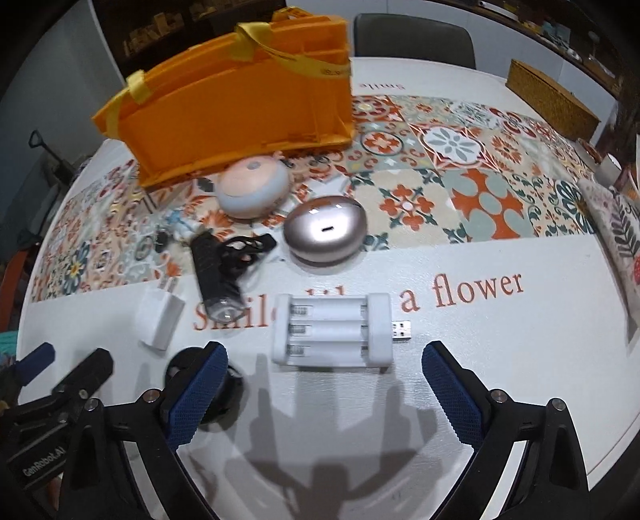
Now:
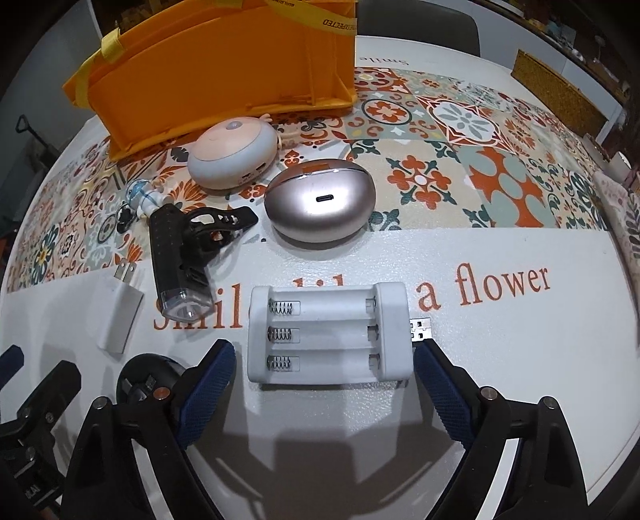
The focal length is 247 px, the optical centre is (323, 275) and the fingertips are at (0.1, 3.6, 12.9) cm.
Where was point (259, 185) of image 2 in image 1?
[276, 215]
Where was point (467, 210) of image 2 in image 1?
[446, 229]
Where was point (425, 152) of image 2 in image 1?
[413, 180]
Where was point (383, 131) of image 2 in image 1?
[377, 163]
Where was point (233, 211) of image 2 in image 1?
[258, 237]
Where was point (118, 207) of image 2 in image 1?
[153, 229]
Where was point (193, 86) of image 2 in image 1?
[214, 126]
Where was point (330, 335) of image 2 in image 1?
[333, 331]
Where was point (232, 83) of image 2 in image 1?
[248, 124]
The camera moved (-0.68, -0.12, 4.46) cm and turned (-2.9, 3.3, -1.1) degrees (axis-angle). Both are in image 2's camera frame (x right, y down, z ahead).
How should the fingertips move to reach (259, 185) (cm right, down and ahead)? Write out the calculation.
In image 1: (276, 215)
Lens distortion: too large to triangulate
Depth ~ 16.4 cm
Right of the camera ~ -4.6 cm
Down from the camera ~ -6.4 cm
From the fingertips = (right, down, depth) - fingertips = (-4.6, -6.4, 16.4) - (0.1, 3.6, 12.9) = (-4.7, -10.0, 3.5) cm
Between the fingers? no
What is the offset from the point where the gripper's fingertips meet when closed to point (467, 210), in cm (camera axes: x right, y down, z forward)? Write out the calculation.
In image 1: (446, 229)
Lens distortion: too large to triangulate
Depth ~ 15.0 cm
Right of the camera ~ 10.2 cm
Down from the camera ~ -4.7 cm
From the fingertips = (right, down, depth) - fingertips = (10.2, -4.7, 15.0) - (0.1, 3.6, 12.9) = (10.1, -8.3, 2.1) cm
Between the fingers? no
